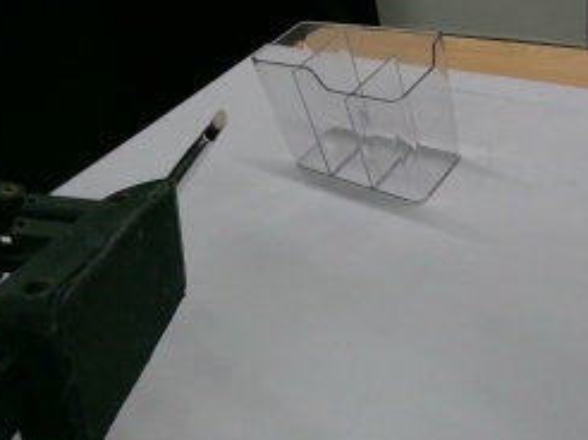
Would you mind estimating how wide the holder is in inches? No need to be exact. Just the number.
5

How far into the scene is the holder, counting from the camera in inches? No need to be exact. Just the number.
15

